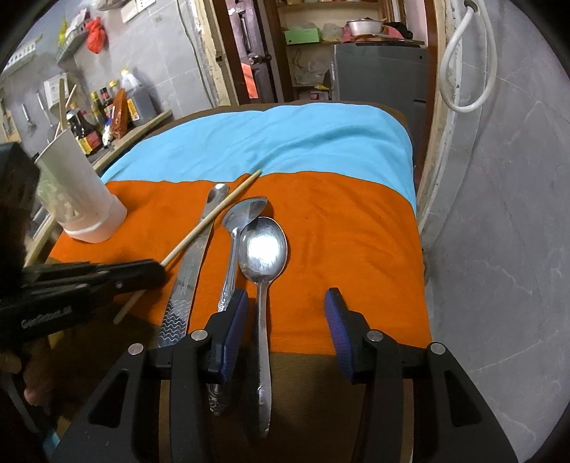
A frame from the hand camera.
The point at (318, 310) sits deeper in the scene than the point at (363, 369), by 5.1 cm.
The point at (317, 94) sits deeper in the scene than the point at (416, 331), by 121.9 cm.
The point at (465, 216) sits deeper in the scene than the point at (270, 363), by 45.1 cm.
The z-distance from the camera to the point at (231, 395) is 8.8 cm.
